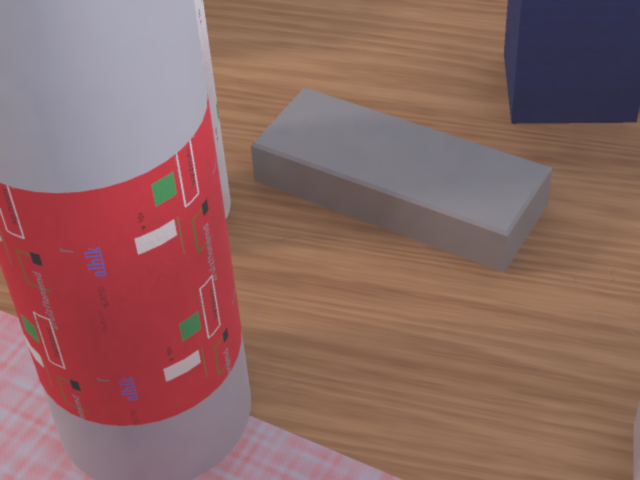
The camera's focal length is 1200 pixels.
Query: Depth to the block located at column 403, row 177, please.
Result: 525 millimeters.
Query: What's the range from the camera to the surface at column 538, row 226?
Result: 534 millimeters.
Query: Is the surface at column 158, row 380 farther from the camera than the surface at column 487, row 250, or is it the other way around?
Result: The surface at column 487, row 250.
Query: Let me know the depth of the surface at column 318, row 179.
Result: 537 millimeters.
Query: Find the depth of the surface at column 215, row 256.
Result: 392 millimeters.
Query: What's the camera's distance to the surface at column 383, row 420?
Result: 463 millimeters.
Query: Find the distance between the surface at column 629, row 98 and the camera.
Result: 570 millimeters.
